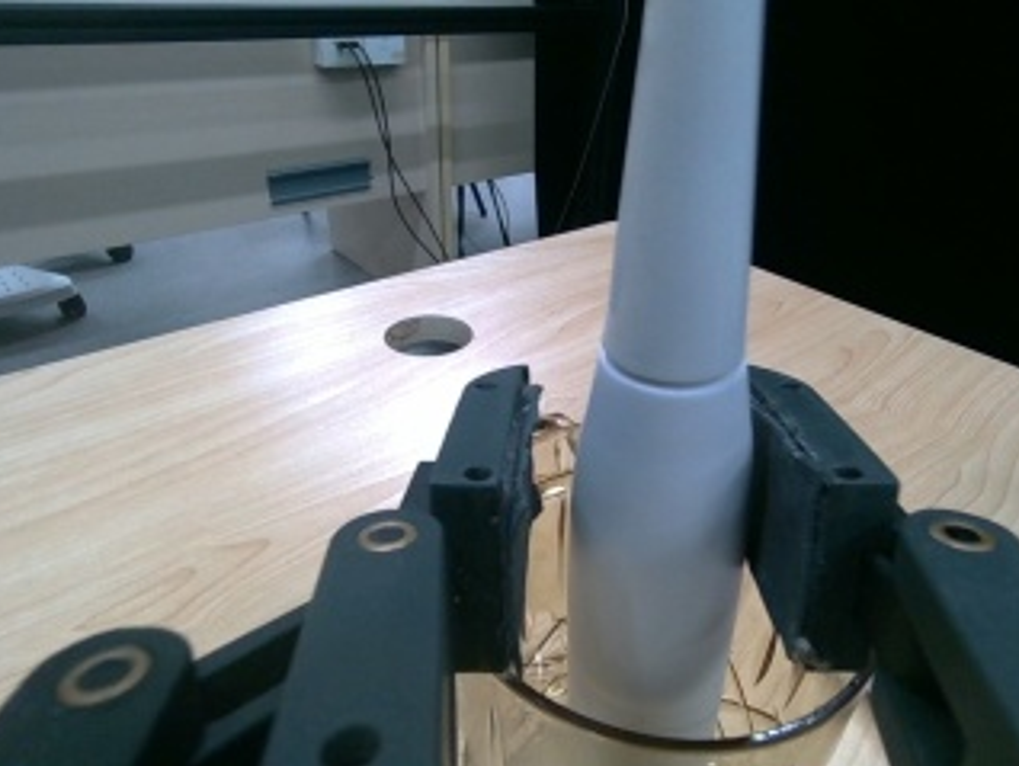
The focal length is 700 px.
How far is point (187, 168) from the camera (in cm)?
118.9
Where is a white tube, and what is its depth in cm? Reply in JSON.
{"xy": [664, 456], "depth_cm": 8.5}
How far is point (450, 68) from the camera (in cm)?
141.3
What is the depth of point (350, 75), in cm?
129.3
